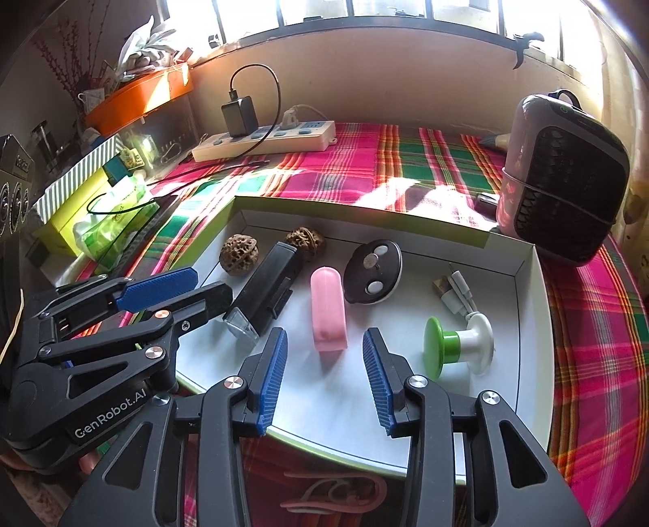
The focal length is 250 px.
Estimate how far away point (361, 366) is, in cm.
13.2
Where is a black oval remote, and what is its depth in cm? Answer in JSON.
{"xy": [373, 271], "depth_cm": 14.9}
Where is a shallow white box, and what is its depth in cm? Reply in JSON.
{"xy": [527, 324], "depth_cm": 11.5}
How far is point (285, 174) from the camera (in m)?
0.280
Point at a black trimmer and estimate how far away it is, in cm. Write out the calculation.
Position in the image: (267, 294)
Edge pixels: (248, 280), (279, 301)
Size in the image = sqrt((279 - 248)^2 + (301 - 280)^2) = 37 px
Physical size: about 2.3 cm
Distance = focal length * physical size / size in the image = 250 * 2.3 / 37 = 15.5 cm
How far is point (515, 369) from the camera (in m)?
0.109
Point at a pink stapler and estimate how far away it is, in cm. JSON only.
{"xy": [328, 314], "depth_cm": 13.0}
